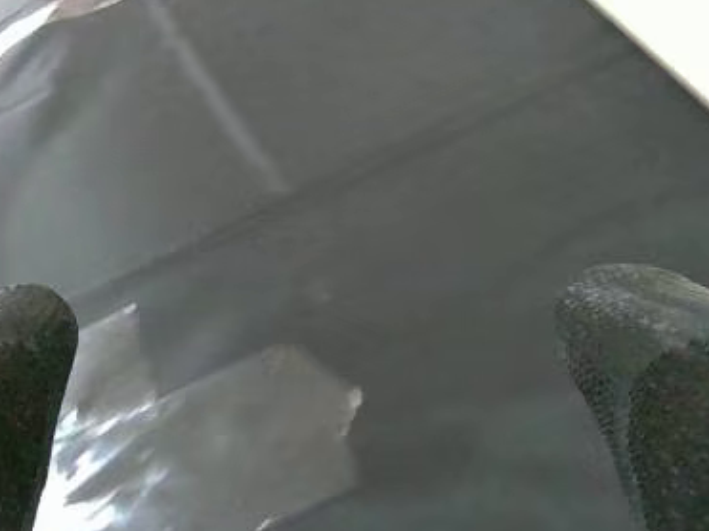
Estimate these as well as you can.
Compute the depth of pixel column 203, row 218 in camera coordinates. Approx. 32.1 centimeters.
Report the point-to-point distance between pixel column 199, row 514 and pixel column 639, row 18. Approx. 25.7 centimeters.
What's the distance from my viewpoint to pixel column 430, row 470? Approx. 21.2 centimeters.
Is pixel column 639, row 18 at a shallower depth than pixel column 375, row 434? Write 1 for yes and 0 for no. 0
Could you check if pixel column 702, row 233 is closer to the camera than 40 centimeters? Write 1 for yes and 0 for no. 1
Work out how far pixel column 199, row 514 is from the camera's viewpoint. Approx. 21.5 centimeters.
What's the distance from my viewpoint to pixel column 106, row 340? Approx. 27.9 centimeters.
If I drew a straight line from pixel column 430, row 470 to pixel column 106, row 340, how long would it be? Approx. 13.2 centimeters.
